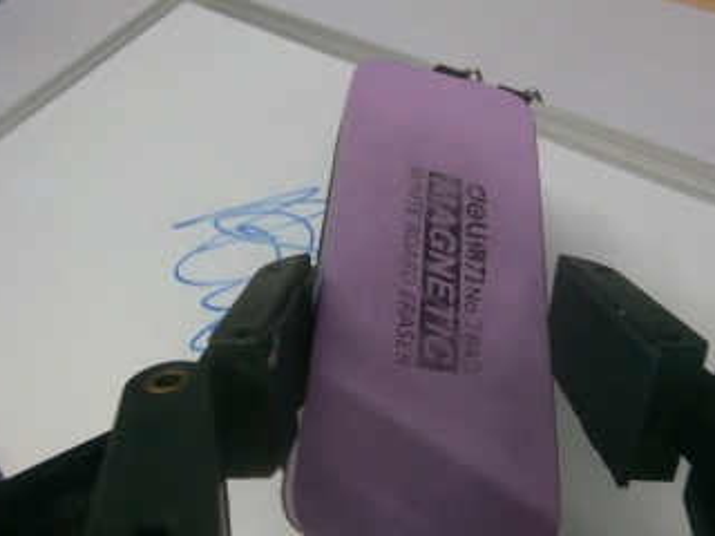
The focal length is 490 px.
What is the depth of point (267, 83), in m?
0.258
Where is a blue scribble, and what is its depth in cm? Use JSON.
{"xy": [264, 228], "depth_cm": 20.9}
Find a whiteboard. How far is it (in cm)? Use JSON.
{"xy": [92, 240], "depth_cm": 22.4}
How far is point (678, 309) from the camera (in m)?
0.163
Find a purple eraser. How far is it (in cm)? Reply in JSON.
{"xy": [425, 458], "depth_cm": 7.9}
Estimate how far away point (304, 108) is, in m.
0.243
